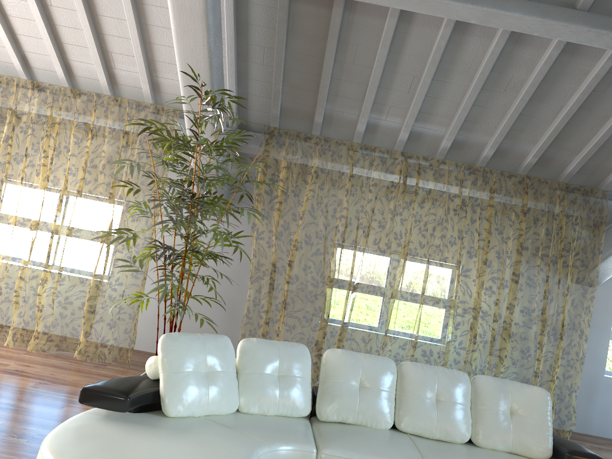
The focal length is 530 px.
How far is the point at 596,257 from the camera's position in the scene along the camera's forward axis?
10.2 meters

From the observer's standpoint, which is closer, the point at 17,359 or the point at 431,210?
the point at 17,359

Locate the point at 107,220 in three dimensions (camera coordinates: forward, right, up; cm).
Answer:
(1842, -689, 30)

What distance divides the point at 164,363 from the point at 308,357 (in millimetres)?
936

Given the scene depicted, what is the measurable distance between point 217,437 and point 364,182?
363 inches

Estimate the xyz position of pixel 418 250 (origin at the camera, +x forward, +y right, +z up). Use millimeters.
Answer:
(10800, 2284, -420)

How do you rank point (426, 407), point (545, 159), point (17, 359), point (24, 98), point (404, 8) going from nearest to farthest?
1. point (426, 407)
2. point (404, 8)
3. point (17, 359)
4. point (545, 159)
5. point (24, 98)

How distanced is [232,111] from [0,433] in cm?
269

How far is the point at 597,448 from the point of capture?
17.7 ft

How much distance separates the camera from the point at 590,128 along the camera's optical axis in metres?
4.79

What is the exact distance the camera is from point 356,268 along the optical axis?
10906 mm

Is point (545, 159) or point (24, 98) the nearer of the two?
point (545, 159)

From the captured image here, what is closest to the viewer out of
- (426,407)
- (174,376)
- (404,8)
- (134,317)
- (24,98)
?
(174,376)

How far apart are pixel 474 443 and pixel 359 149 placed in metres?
8.69

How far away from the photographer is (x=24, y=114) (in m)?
12.6

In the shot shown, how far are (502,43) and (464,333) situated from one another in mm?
7234

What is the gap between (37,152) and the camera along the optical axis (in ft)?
42.8

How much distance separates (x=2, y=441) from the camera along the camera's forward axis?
9.69 ft

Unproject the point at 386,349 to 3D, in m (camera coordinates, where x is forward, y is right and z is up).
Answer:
(10.15, 1.55, -2.31)

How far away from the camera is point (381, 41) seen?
14.0 ft

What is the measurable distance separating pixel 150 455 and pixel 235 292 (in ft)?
12.5

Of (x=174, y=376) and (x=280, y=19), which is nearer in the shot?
(x=174, y=376)

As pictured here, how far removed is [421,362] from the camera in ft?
33.7
